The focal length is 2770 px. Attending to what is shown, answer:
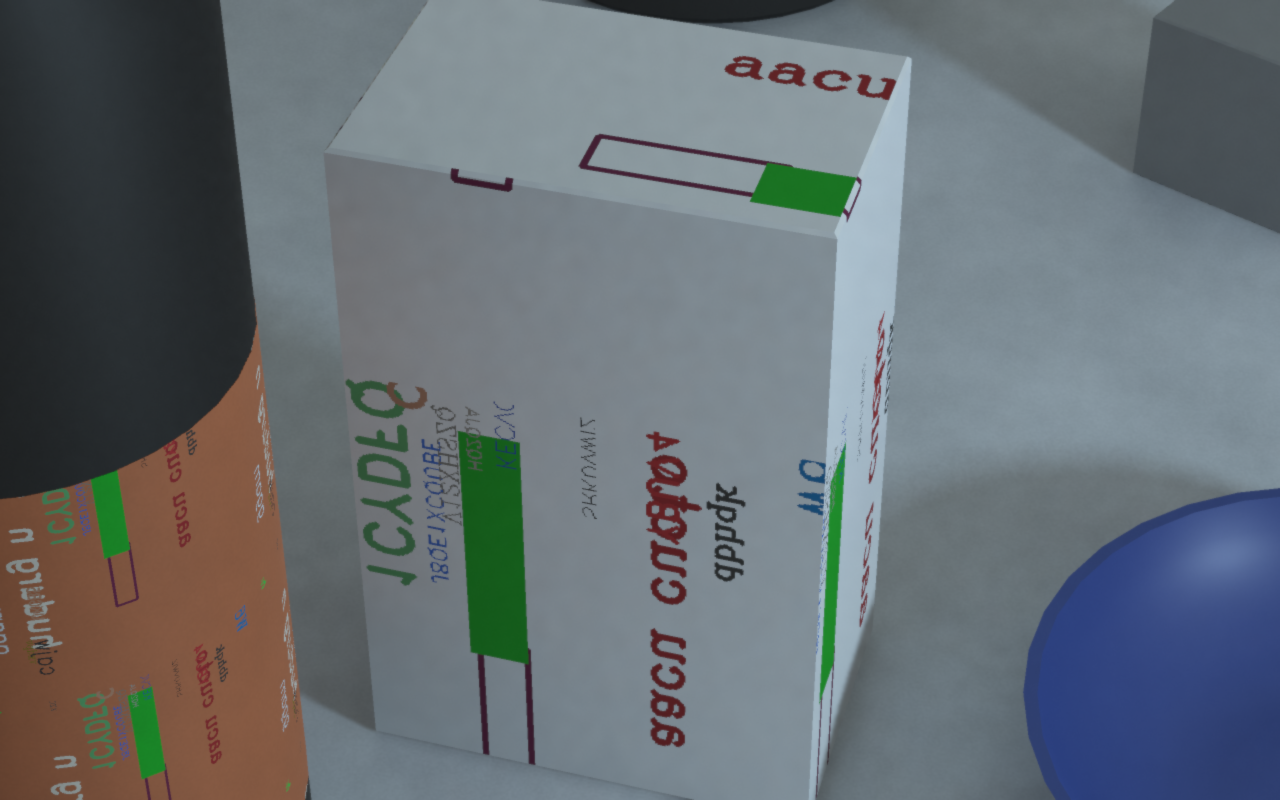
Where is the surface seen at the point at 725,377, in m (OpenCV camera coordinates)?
(0.016, -0.004, 0.530)

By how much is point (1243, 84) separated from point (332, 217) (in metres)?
0.317

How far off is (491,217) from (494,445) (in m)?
0.057

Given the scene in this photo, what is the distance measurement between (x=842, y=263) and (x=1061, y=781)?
0.425ft

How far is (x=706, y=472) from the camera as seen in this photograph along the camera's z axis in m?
0.547

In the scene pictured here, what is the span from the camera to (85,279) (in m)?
0.432

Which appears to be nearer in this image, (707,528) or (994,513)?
(707,528)

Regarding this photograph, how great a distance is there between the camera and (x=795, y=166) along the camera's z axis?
0.519 m

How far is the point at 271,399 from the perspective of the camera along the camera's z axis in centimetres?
71.6

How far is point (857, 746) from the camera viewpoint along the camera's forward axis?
0.620m

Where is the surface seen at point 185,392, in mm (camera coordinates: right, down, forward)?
(-75, -1, 460)

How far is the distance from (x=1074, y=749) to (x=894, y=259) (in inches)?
4.45

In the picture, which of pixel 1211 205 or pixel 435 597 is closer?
pixel 435 597

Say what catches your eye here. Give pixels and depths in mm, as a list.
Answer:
- box (619,387): 540 mm

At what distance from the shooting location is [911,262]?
0.762 metres

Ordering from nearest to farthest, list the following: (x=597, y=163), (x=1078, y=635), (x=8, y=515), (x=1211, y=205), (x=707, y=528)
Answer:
(x=8, y=515), (x=597, y=163), (x=707, y=528), (x=1078, y=635), (x=1211, y=205)

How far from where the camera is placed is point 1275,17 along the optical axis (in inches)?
29.92

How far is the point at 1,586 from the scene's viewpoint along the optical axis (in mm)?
463
